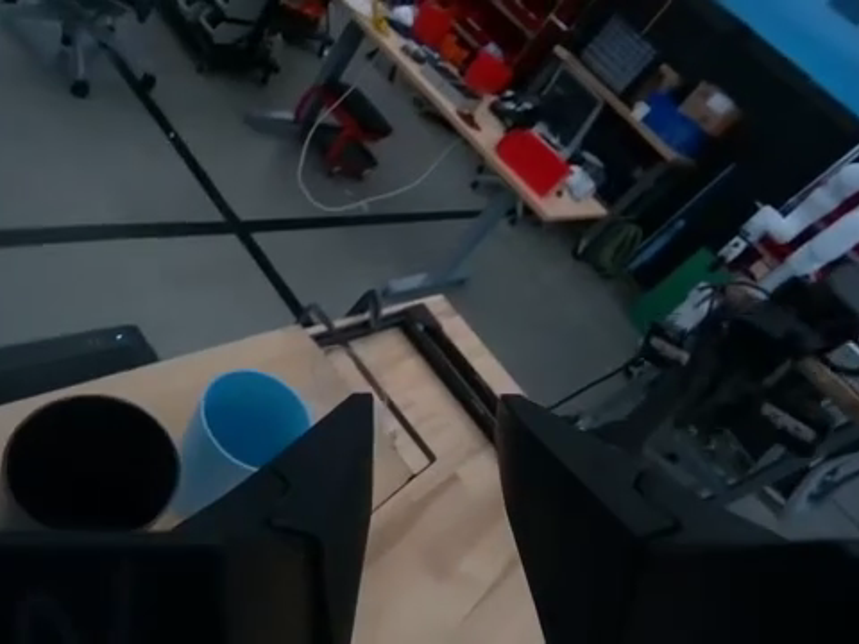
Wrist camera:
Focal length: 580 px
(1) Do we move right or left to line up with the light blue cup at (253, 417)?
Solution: left
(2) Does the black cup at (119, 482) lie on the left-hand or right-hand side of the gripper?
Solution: left
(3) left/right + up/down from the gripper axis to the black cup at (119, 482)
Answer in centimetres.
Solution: 16.1 cm left, then 13.4 cm down
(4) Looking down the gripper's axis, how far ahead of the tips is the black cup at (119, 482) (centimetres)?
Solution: 17.4 cm
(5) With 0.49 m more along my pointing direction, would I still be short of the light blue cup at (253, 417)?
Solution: no
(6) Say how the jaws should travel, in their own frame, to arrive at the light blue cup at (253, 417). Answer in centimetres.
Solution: 10.9 cm left, then 14.6 cm down, then 27.0 cm forward
